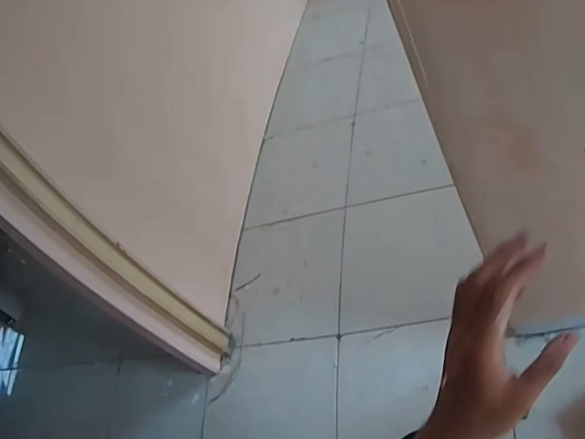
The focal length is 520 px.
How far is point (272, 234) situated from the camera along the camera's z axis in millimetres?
1504

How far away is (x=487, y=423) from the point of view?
0.355 m

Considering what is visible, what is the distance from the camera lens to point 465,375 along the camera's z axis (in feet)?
1.200

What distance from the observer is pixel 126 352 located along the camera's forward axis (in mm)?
1477

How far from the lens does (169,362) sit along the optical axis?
1411 mm

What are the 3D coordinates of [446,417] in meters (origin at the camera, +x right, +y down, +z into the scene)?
(0.113, 0.156, 0.369)

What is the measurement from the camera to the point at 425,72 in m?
0.509

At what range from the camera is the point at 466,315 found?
38.2 centimetres

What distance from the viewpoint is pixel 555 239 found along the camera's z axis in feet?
2.275

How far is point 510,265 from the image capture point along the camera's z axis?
362 millimetres
